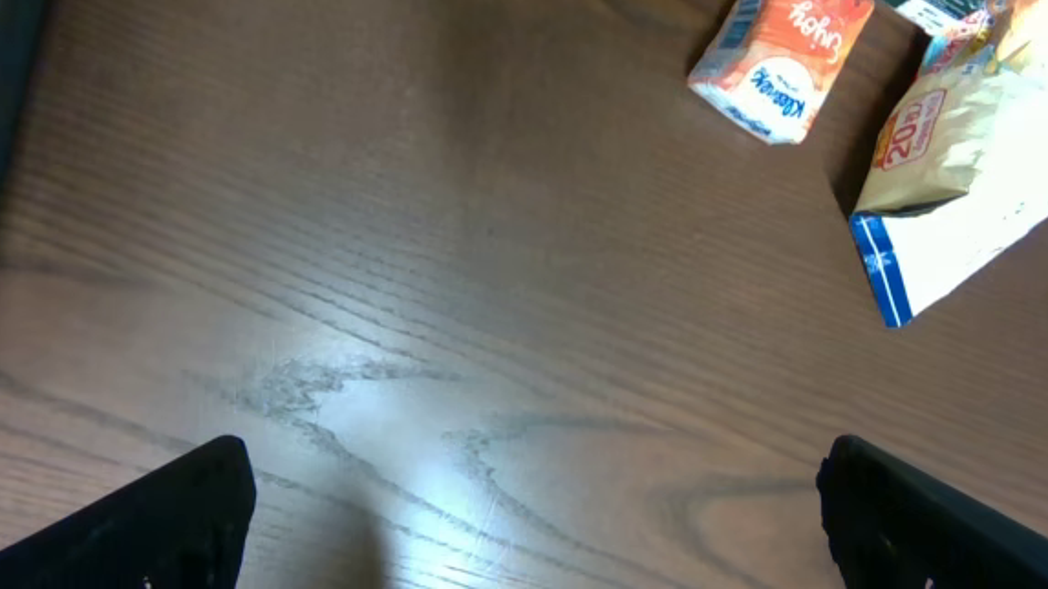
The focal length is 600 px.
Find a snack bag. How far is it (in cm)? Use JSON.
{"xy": [765, 74], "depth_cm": 24.7}
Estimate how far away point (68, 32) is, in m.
0.237
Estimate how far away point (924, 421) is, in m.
0.326
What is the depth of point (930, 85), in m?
0.267
